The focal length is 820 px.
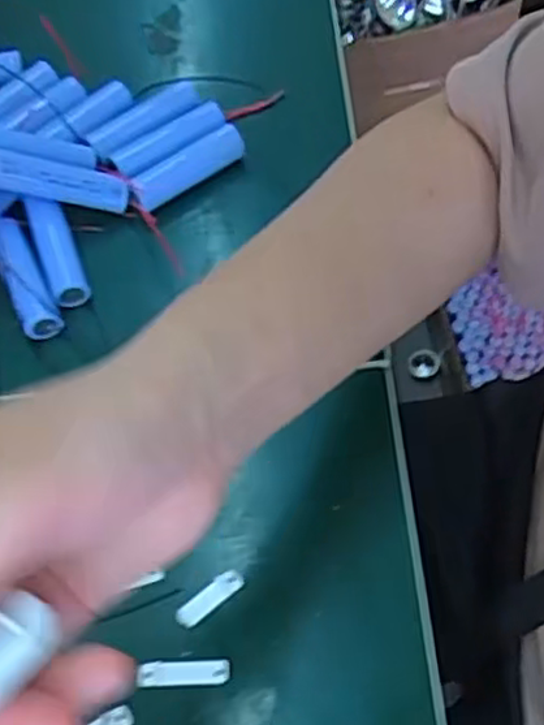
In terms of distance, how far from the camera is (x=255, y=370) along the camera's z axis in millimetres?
245

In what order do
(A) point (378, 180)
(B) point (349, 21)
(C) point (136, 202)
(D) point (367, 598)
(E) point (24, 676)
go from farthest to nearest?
(B) point (349, 21)
(C) point (136, 202)
(D) point (367, 598)
(A) point (378, 180)
(E) point (24, 676)

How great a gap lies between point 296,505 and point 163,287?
5.64 inches

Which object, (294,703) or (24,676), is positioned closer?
(24,676)

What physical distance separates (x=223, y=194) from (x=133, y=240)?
0.055 meters

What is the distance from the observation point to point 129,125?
1.518 ft

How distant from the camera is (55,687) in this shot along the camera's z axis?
0.578ft

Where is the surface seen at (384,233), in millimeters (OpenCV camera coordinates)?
(42, -45, 308)

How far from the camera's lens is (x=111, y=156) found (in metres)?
0.459

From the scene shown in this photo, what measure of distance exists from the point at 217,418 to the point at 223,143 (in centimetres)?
27.2

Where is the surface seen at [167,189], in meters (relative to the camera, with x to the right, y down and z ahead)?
(-0.054, -0.087, 0.458)

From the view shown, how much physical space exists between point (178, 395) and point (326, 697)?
0.649ft

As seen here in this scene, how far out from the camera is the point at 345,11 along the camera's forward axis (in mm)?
894

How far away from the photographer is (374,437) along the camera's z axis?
15.11 inches

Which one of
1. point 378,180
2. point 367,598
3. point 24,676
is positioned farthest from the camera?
point 367,598

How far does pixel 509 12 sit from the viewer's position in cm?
89.2

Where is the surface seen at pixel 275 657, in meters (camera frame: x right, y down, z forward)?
(0.001, 0.133, 0.351)

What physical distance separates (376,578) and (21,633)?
0.750ft

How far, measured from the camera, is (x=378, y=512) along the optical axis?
38.1 cm

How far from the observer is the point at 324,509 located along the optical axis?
0.377m

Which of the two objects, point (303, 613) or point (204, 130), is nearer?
point (303, 613)

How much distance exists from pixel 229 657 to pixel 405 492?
0.115 metres
